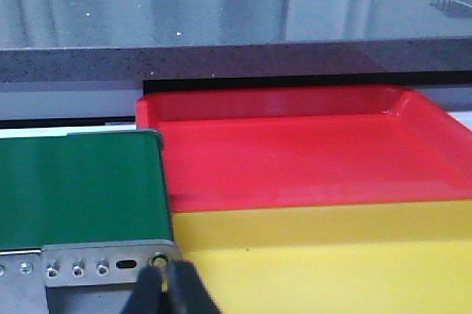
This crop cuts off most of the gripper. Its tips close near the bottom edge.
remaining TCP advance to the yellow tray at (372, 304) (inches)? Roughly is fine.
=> 8
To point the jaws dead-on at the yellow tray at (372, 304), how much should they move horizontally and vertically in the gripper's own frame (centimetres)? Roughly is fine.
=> right 14 / down 14
